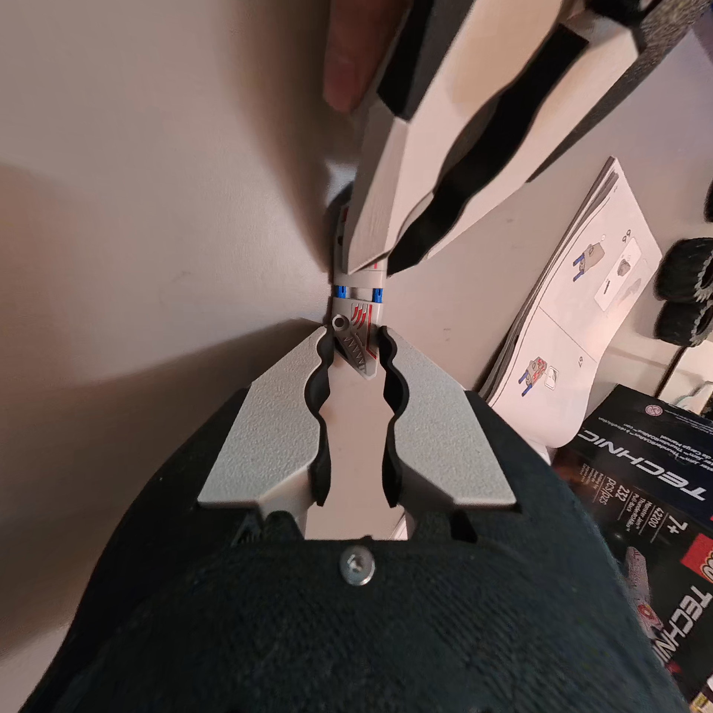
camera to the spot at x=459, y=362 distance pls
20.5 cm.
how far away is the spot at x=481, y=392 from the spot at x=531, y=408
4.9 cm.
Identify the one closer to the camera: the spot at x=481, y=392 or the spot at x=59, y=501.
The spot at x=59, y=501.
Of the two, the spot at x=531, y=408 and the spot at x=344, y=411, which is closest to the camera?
The spot at x=344, y=411.
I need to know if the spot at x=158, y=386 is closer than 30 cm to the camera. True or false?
True.
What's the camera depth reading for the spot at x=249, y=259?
13.0 cm.
